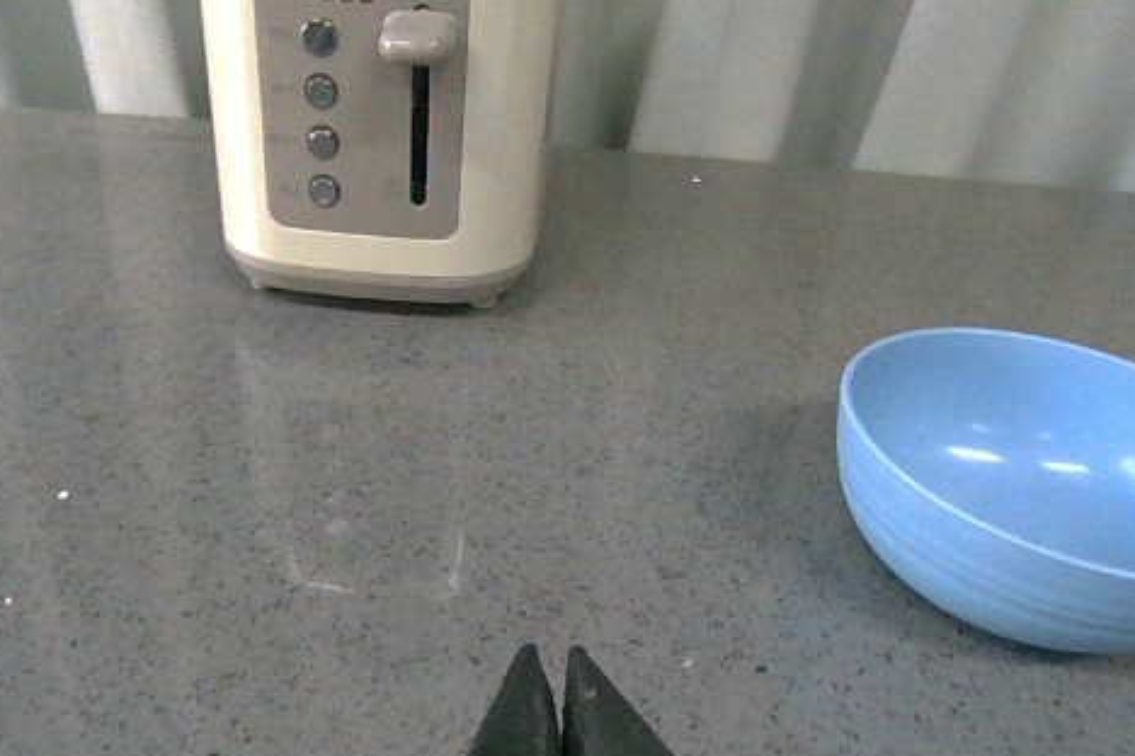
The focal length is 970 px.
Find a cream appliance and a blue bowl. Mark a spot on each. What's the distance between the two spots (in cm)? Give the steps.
Cream appliance: at (377, 13), depth ≈ 36.9 cm
Blue bowl: at (1034, 476), depth ≈ 33.7 cm
Difference in the image plane ≈ 29.3 cm
Depth difference = 36.9 - 33.7 = 3.2 cm
Distance = √(difference in the image plane² + depth difference²) = √(29.3² + 3.2²) = 29.5 cm
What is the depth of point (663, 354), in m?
0.435
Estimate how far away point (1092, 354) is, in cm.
32.6
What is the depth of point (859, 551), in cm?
32.6
